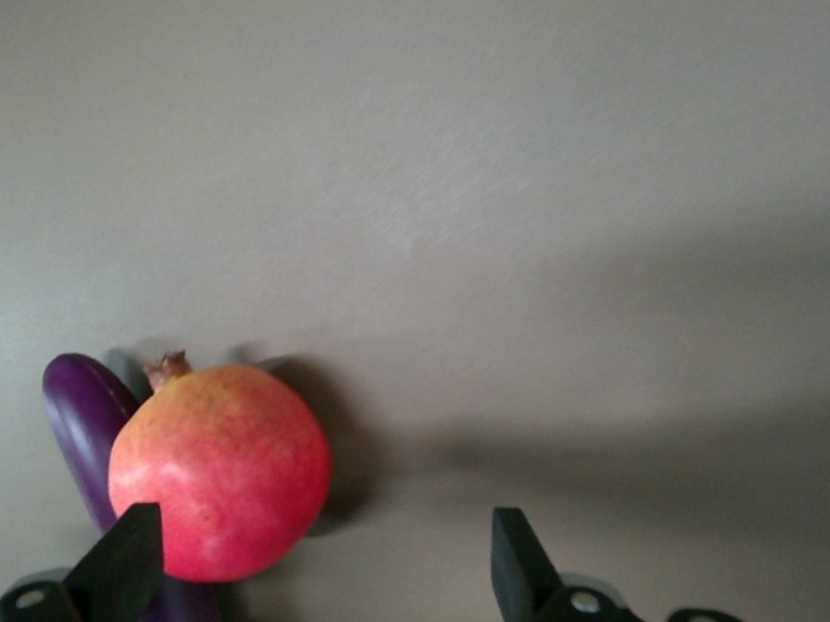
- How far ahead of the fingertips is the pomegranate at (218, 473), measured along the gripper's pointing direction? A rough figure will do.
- 2 cm
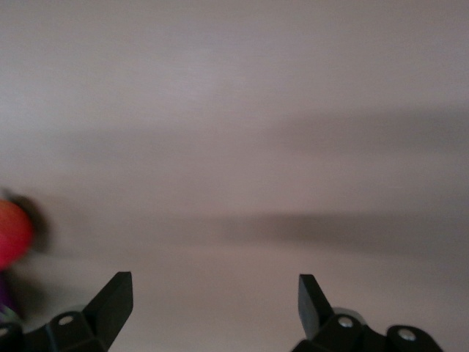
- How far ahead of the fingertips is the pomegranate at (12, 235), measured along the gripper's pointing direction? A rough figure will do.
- 13 cm
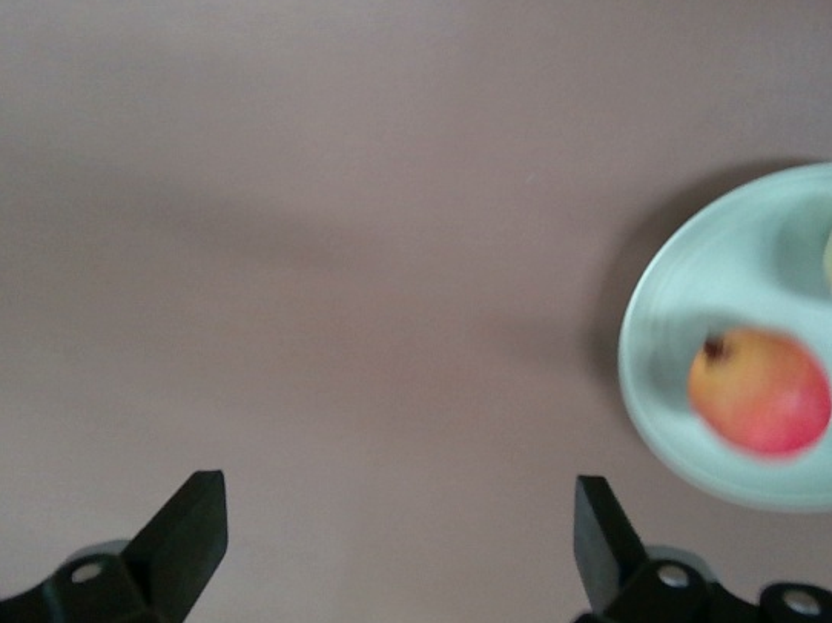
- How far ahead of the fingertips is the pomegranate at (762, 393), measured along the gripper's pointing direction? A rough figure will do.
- 17 cm
